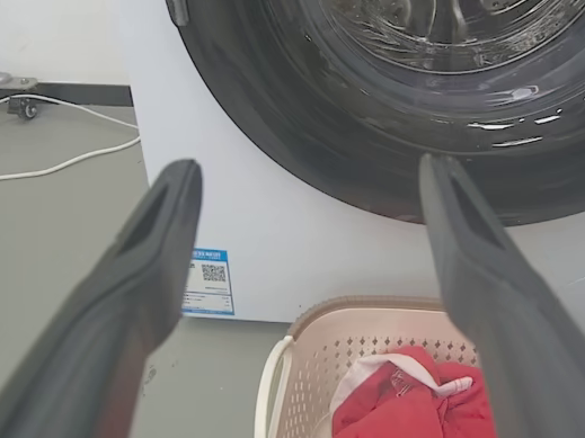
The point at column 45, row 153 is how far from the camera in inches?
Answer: Maybe 43.3 inches.
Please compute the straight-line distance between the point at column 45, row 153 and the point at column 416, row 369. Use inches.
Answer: 33.7 inches or so.
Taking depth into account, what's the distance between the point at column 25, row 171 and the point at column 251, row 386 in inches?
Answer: roughly 25.7 inches
